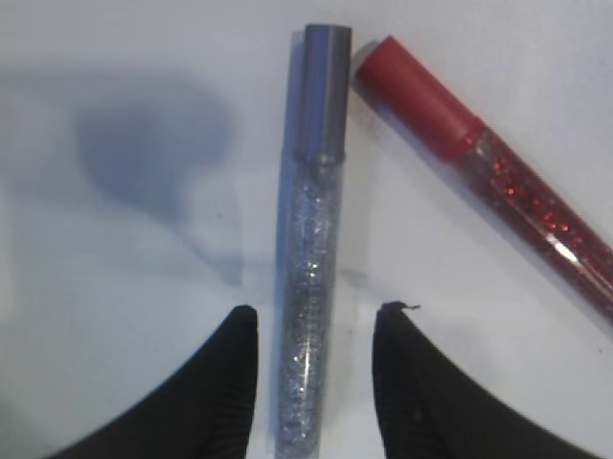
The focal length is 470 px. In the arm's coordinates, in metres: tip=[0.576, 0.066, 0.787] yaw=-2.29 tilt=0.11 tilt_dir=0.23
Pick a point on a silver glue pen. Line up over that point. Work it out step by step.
Silver glue pen: pixel (311, 258)
Going straight down, the gripper lands at: (319, 312)
Error right in the image ≈ -0.002 m
Error up in the image ≈ 0.016 m
Image right, in the arm's axes = (cos(yaw), sin(yaw)) = (cos(-2.29), sin(-2.29)) = (-0.659, -0.752)
Image up, in the arm's axes = (-sin(yaw), cos(yaw)) = (0.752, -0.659)
Move = error right × image right + error up × image up = -0.002 × (-0.659, -0.752) + 0.016 × (0.752, -0.659) = (0.013, -0.009) m
Goal = tip + move = (0.576, 0.066) + (0.013, -0.009) = (0.589, 0.057) m
Length of the move = √(0.013² + (-0.009)²) = 0.016 m
Lined up to begin with (within 0.02 m)? 0.016 < 0.02, so yes
